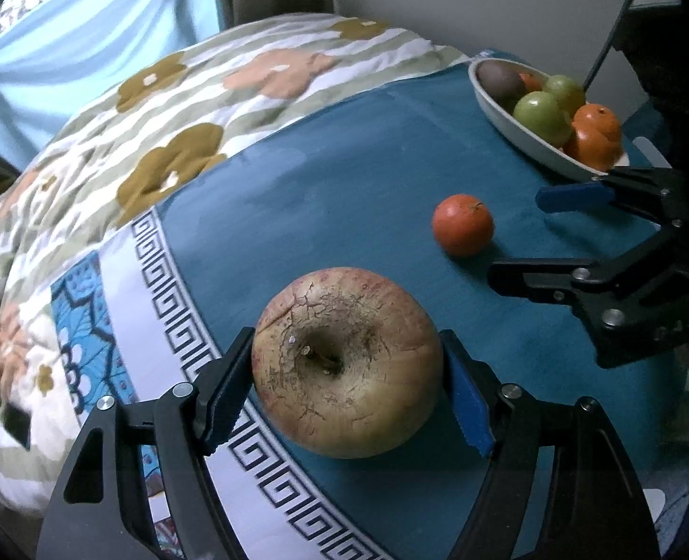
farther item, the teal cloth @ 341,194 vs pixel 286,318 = the teal cloth @ 341,194
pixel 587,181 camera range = 17.1 cm
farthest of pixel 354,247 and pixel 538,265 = pixel 354,247
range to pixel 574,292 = 8.3 cm
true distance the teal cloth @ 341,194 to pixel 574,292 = 14.9 cm
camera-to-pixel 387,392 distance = 8.1 cm
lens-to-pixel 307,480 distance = 11.8 cm
